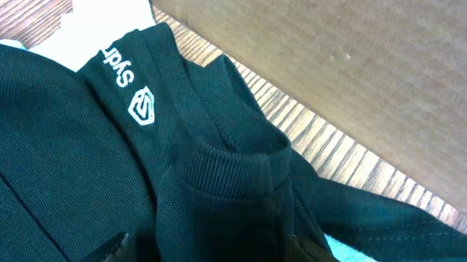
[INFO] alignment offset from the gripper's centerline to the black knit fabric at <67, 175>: 60 mm left, 13 mm up
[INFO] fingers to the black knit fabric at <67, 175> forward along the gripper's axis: 27 mm
